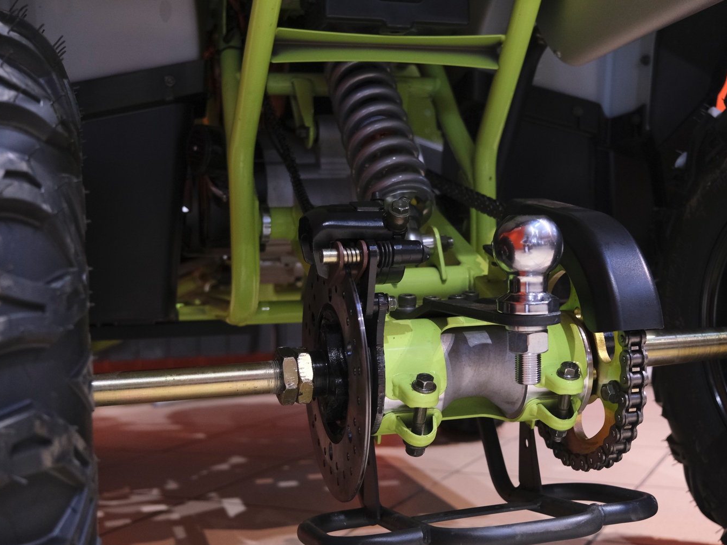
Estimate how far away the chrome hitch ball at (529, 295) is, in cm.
67.3
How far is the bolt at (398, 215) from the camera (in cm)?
66.7
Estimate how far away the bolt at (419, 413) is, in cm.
66.7
